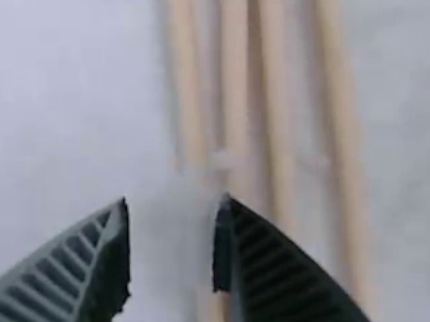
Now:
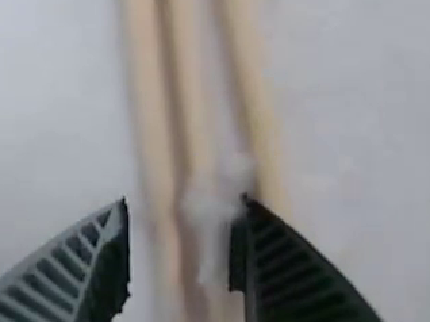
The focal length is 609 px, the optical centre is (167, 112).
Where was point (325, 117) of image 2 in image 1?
[388, 44]
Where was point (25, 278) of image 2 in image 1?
on the gripper
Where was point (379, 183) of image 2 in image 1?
out of view
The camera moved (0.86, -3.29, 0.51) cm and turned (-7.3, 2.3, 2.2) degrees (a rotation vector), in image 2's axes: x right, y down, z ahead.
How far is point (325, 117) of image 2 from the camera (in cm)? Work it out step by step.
Same point in image 1: (388, 44)
Lens distortion: small
Without the rotation = (388, 44) rotated by (7.3, -2.3, -2.2) degrees = (361, -43)
Disparity in y = -43 - 117 = -160 px
Pixels from centre = -43 - 112 = -155 px
Depth = (focal length · move down - pixels from centre · move ahead) / disparity = (609 · (-3.29) - (-155) · 0.51) / (-160) = (-2003.61 - (-79.05)) / (-160) = -1924.56 / (-160) = 12.0 cm
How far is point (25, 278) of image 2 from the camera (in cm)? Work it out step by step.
Same point in image 1: it moves with the camera, so can't triangulate
Depth by eye ≈ 10.3 cm
